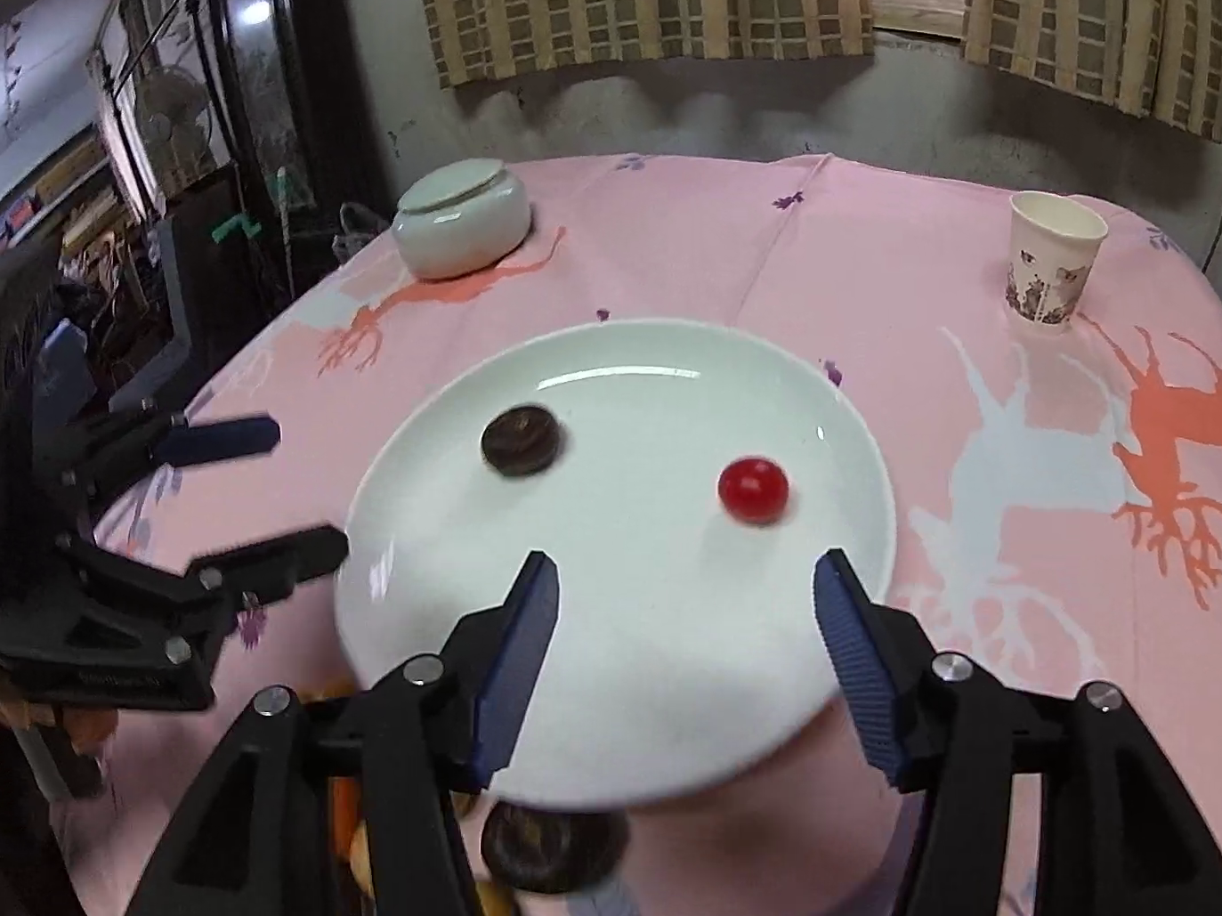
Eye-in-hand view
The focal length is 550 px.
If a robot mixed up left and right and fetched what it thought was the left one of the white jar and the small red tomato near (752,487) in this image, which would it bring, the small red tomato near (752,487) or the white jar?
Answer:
the small red tomato
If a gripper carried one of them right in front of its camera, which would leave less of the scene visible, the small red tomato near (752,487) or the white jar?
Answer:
the white jar
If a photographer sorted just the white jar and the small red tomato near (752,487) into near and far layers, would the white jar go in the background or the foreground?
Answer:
the background
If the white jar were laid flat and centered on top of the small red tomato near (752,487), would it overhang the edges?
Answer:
yes
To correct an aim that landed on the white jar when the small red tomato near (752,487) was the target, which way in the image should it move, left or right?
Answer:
right
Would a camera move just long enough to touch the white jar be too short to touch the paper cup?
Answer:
no
